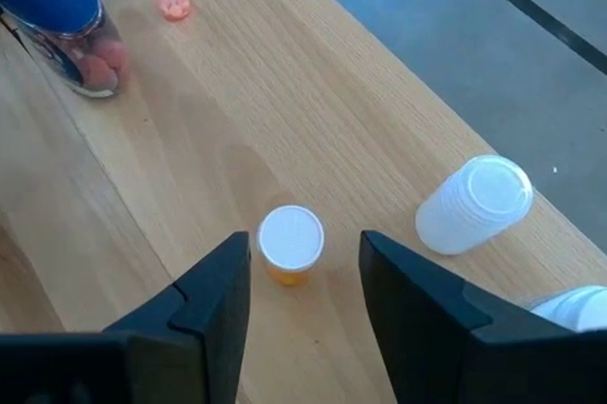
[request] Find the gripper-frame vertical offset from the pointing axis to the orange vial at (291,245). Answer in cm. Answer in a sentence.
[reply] The up/down offset of the orange vial at (291,245) from the tool axis, in the gripper's own frame, is 3cm down.
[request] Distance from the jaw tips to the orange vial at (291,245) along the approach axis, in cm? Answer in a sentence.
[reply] Only counting the approach direction, the orange vial at (291,245) is forward of the fingertip plane by 5cm.
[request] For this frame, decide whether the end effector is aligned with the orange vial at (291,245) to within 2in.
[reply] Yep.
